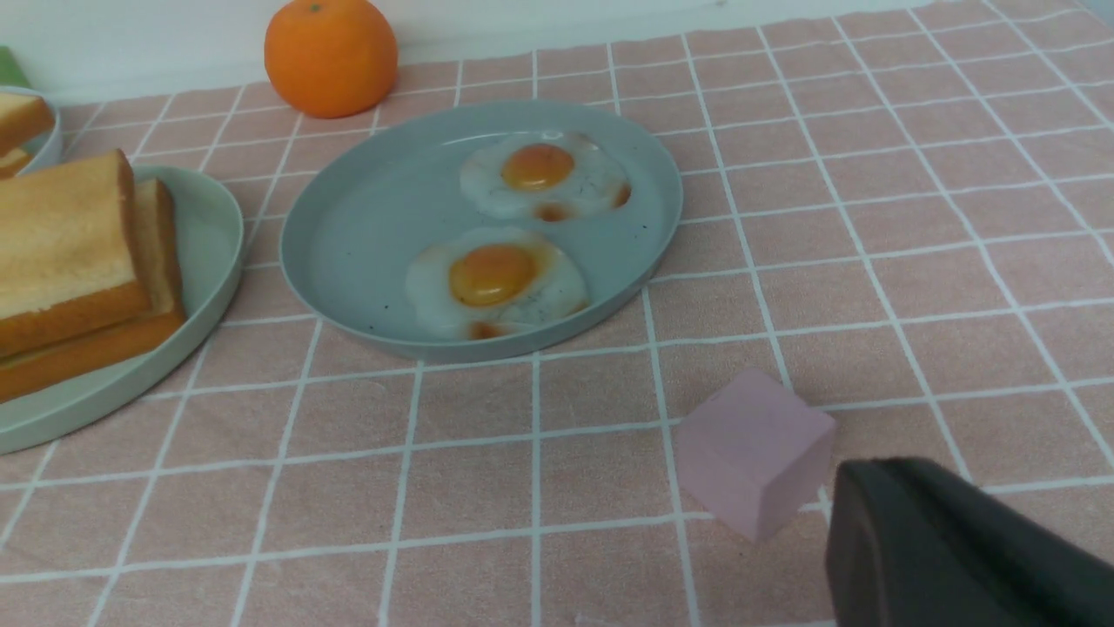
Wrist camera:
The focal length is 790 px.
Which way, left or right, should the pale pink block at x=755, y=438 be dragged across the image to reach the plate at x=380, y=205?
1: left
2: right
1
Is the width of the pale pink block at x=755, y=438 small enough for fingers that open to 3 inches?
1: Yes
2: No
1
The pale pink block at x=755, y=438 doesn't move, so does the fried egg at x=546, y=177 have to travel farther from the camera or closer to the camera to get to it?
1: farther
2: closer
2
Which direction, right or left, would a robot push the fried egg to get it to the pale pink block at x=755, y=438?
1: left
2: right
2
With respect to the image's vertical axis, is the plate at x=380, y=205 displaced down or up from the toast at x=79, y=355?
1: down
2: up
2
Assuming the camera doesn't move, which way should the toast be pushed sideways so it sits in the horizontal centre of the image?
1: left
2: right
2
Does sliding the plate at x=380, y=205 across to the pale pink block at x=755, y=438 bring it closer to the camera or take it farther from the camera?
1: closer
2: farther
1
